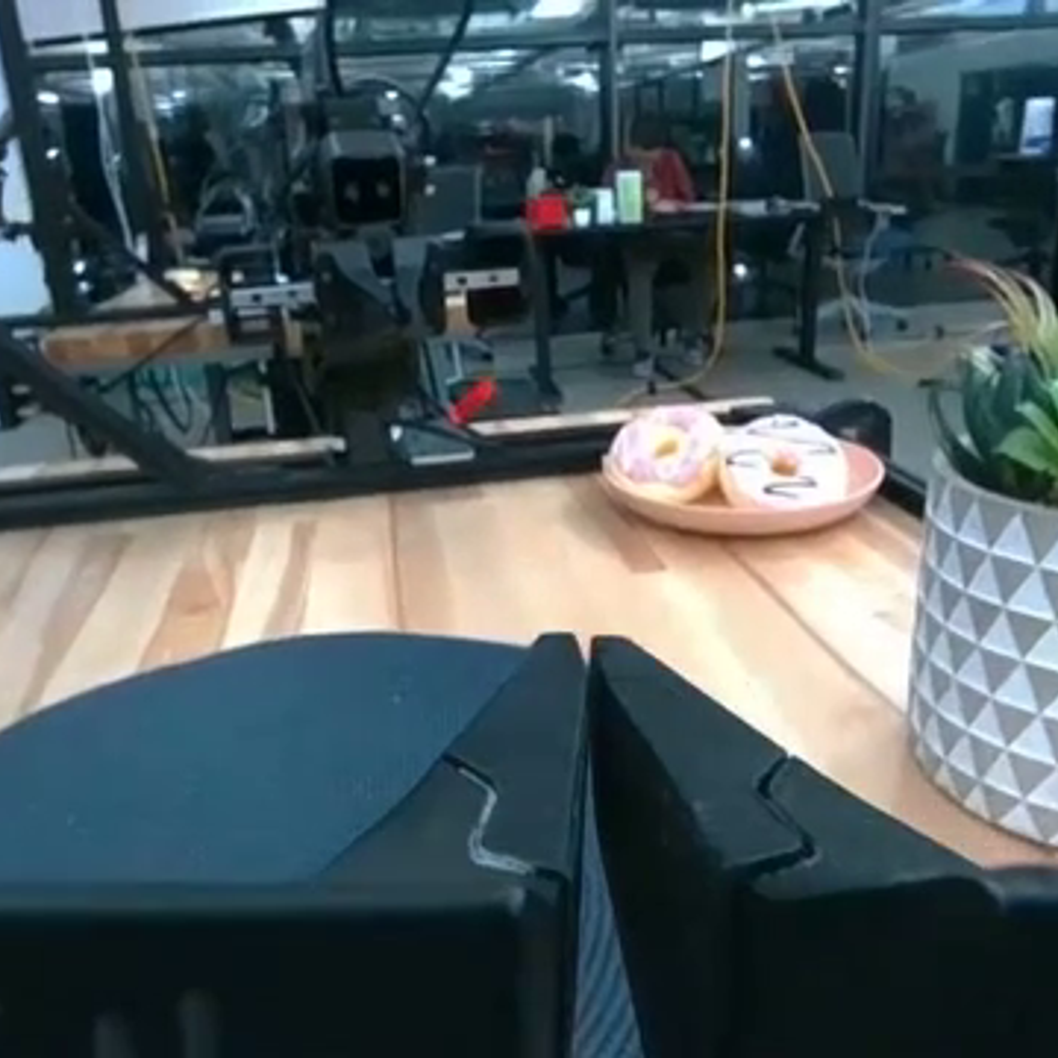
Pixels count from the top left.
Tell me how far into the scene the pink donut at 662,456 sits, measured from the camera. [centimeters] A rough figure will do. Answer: About 68 cm
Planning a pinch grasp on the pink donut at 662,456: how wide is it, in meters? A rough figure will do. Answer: About 0.08 m
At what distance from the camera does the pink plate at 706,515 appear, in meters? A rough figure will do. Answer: About 0.62 m
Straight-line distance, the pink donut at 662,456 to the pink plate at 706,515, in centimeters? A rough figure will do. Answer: About 7 cm
